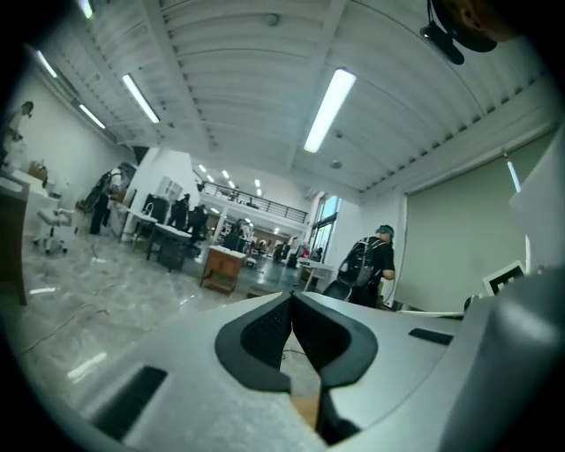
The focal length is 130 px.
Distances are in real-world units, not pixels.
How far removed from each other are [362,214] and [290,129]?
2359 mm

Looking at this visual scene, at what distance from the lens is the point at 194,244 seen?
3.270 m

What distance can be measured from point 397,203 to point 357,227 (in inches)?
45.36

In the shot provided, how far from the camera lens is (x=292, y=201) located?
5336 millimetres

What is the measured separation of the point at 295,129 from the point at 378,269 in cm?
217.9

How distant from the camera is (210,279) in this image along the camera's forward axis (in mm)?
2219

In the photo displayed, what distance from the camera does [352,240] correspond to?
3.035 metres

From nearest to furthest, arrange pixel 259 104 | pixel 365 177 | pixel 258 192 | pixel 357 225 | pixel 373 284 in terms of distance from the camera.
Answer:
pixel 373 284 < pixel 259 104 < pixel 365 177 < pixel 357 225 < pixel 258 192

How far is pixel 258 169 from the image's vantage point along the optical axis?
2745 mm

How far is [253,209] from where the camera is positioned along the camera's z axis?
16.688 feet

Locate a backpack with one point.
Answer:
(370, 265)

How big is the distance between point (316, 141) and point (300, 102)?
1.834 ft

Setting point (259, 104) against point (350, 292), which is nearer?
point (350, 292)

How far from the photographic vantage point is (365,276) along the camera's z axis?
1103mm

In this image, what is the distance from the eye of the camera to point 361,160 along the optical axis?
6.639 feet

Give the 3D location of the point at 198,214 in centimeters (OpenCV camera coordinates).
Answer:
(-221.2, -28.6, 292.7)

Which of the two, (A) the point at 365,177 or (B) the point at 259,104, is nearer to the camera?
(B) the point at 259,104

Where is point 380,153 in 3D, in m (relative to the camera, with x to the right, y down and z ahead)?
(1.458, -1.159, 1.709)
